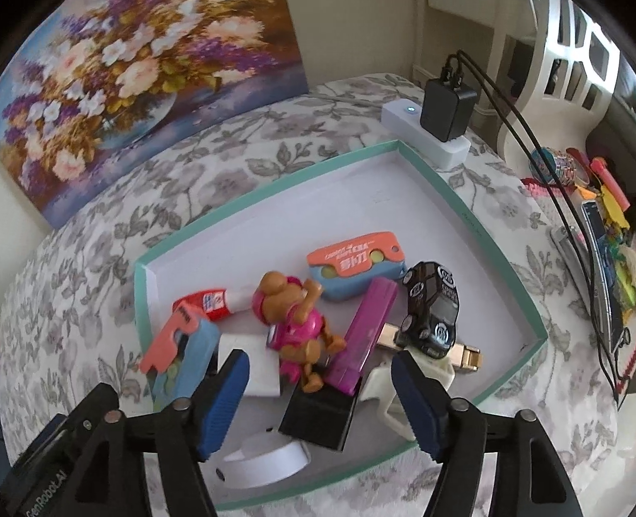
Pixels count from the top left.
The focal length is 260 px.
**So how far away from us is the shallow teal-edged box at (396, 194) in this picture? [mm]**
Approx. 234 millimeters

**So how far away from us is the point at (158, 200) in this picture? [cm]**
Approx. 28.4 centimeters

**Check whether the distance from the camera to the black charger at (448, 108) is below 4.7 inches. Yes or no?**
No

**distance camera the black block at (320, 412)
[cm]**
Approx. 13.0 centimeters

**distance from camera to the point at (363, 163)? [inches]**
Approx. 9.5 inches

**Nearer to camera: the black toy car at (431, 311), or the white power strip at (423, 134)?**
The black toy car

